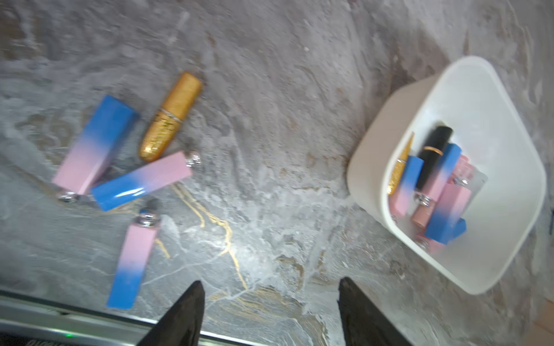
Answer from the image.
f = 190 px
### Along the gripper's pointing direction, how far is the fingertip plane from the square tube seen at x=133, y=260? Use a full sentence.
Only counting the approach direction, the square tube seen at x=133, y=260 is forward of the fingertip plane by 0.049m.

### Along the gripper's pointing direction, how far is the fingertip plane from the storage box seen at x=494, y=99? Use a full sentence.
Only counting the approach direction, the storage box seen at x=494, y=99 is forward of the fingertip plane by 0.140m.

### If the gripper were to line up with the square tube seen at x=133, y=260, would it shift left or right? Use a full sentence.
In this image, the square tube seen at x=133, y=260 sits on the gripper's left.

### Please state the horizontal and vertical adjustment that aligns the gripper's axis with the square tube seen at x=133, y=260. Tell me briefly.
It's 0.112m left and 0.039m down.

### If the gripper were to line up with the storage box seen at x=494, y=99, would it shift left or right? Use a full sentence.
Horizontally, the storage box seen at x=494, y=99 is offset from the gripper to the right.

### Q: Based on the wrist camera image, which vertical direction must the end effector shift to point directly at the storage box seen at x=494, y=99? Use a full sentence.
To aim directly at the storage box seen at x=494, y=99, the end effector must shift, in its own camera frame, up.

